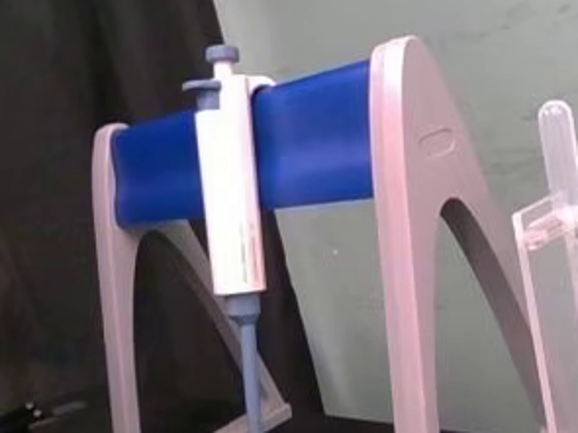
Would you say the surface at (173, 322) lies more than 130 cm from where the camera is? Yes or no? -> No
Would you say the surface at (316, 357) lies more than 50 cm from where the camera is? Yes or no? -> Yes
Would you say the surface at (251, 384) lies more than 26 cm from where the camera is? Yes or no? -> Yes
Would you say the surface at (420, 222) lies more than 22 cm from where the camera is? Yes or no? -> Yes
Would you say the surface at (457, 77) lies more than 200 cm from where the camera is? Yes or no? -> No
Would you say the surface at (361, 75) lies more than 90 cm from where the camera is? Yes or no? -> No
